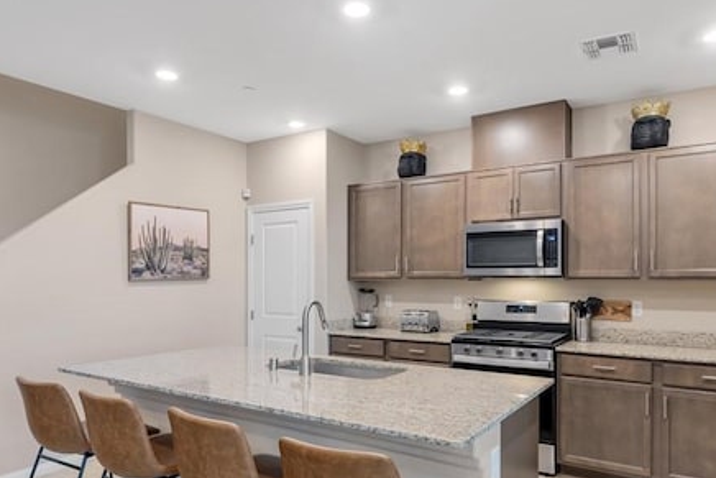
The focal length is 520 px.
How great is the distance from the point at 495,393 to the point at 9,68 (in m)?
3.58

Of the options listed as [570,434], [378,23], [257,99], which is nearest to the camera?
[378,23]

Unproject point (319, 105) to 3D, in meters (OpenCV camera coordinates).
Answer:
(-0.31, -1.05, 4.23)

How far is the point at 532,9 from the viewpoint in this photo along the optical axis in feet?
8.93

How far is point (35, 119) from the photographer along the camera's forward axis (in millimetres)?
4565

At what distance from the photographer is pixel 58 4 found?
2697 mm

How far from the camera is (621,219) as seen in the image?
12.2 feet

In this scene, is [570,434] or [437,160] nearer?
[570,434]

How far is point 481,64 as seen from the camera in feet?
11.3

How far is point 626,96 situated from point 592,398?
224 cm

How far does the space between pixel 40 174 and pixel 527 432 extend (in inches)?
175

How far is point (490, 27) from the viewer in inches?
115

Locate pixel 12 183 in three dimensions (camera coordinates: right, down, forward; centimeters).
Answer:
(-288, -45, 441)

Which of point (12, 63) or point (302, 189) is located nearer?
point (12, 63)

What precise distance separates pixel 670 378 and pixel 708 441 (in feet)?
1.34

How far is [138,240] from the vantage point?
434 centimetres

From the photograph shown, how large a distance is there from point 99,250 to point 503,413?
3503 mm

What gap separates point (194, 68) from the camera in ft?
11.5

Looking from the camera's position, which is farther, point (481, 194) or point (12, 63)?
point (481, 194)

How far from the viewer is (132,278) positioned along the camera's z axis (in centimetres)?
430

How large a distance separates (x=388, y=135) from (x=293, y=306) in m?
1.88

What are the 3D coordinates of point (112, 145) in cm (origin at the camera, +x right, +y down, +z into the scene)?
(-235, -88, 509)

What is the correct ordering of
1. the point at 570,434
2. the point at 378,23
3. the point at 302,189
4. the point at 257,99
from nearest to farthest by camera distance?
the point at 378,23 → the point at 570,434 → the point at 257,99 → the point at 302,189
